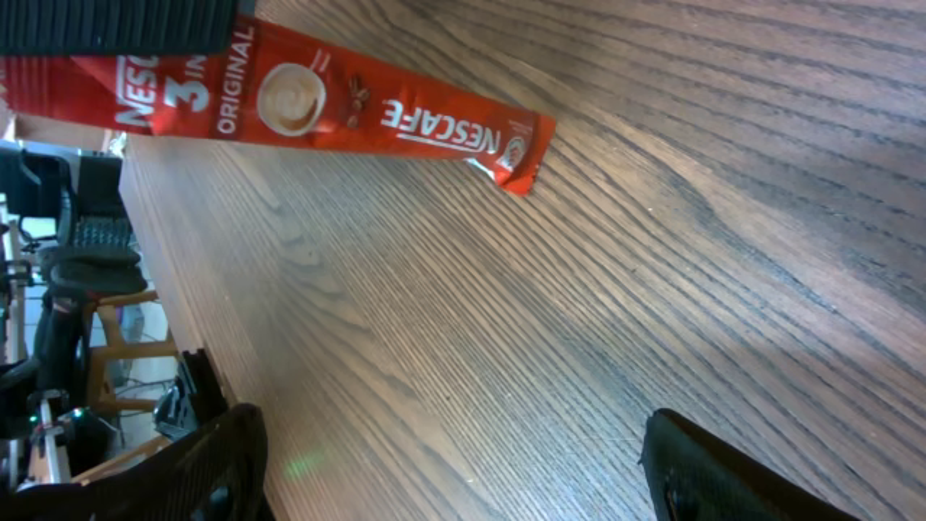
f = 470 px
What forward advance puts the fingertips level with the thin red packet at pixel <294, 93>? About 4.6 cm.
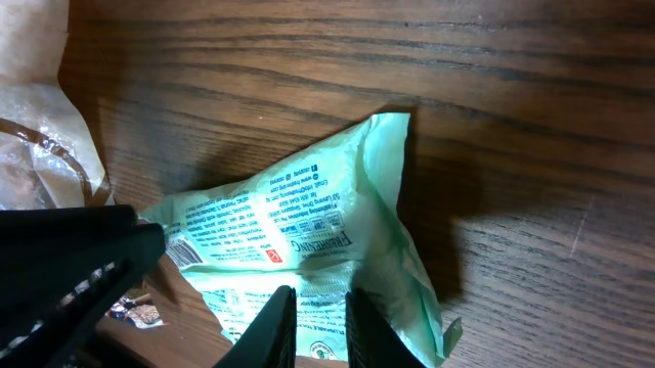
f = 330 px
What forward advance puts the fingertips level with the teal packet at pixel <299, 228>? About 1.1 cm.
